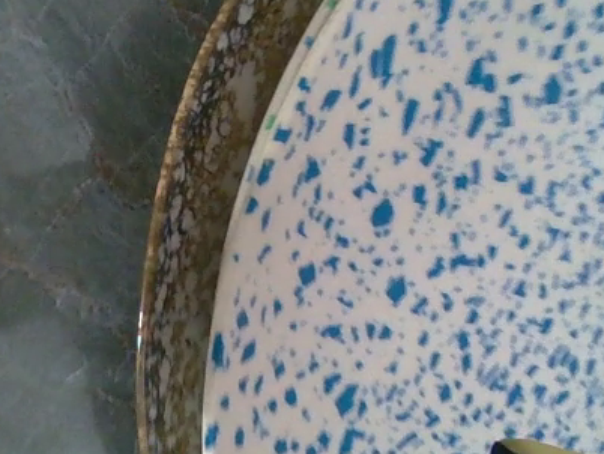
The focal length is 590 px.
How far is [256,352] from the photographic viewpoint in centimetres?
11.2

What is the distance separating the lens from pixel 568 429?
200mm

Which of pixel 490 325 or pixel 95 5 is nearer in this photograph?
pixel 95 5

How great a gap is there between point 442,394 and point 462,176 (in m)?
0.057

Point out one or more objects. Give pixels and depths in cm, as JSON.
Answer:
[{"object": "blue-speckled top plate", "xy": [474, 193], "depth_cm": 14.6}]

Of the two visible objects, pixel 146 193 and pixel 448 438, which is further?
pixel 448 438

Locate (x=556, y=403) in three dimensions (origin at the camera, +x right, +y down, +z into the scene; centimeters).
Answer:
(7.8, 5.5, 19.1)

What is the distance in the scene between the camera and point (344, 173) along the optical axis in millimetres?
119

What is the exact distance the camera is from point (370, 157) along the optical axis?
12.3cm

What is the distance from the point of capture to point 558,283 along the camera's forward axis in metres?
0.174

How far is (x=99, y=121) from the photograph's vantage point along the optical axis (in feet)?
0.364

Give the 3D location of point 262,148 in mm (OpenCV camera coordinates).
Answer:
(-7, -13, 98)

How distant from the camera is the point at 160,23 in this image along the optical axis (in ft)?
0.373

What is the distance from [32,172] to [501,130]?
105mm

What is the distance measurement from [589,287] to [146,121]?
0.456 feet

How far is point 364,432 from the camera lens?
0.470ft

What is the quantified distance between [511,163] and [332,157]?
0.188 ft
